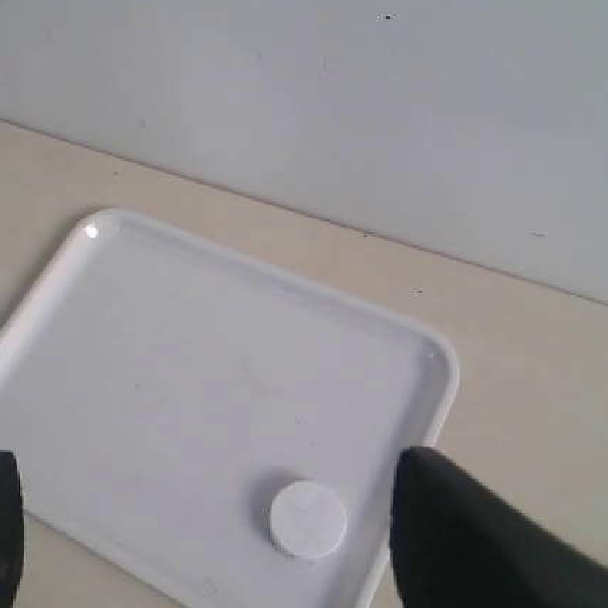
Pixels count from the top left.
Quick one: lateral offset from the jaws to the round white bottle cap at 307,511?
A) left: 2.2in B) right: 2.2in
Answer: B
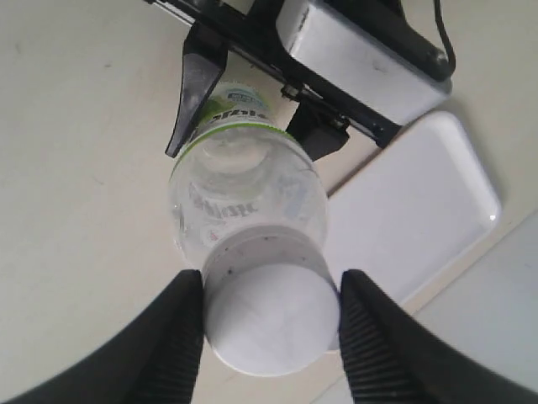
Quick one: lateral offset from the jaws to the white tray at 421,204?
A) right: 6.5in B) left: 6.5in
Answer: A
